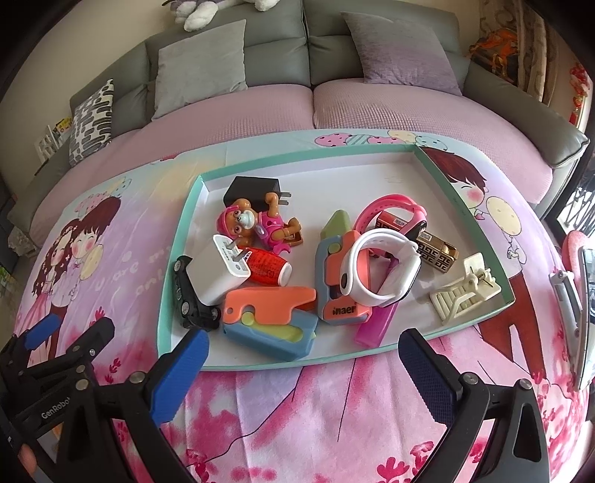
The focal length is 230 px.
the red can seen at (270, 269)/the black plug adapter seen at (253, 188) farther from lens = The black plug adapter.
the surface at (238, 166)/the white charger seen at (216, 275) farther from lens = The surface at (238, 166).
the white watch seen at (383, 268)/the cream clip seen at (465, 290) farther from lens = The white watch.
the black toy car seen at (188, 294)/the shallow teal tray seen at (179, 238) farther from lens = The shallow teal tray.
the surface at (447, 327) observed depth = 15.3 centimetres.
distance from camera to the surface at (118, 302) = 20.6 centimetres.
